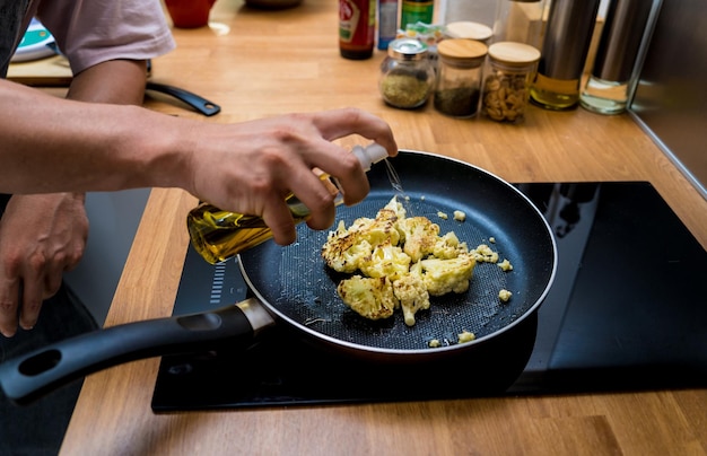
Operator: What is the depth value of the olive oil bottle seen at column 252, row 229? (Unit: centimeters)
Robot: 65.3cm
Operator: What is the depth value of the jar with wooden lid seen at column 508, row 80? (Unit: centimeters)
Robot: 91.6cm
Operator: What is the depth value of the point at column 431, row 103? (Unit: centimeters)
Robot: 98.7cm
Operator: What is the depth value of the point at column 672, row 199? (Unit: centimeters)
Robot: 82.4cm
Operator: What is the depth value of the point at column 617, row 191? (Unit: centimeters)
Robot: 82.2cm
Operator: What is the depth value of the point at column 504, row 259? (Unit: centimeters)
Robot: 72.9cm
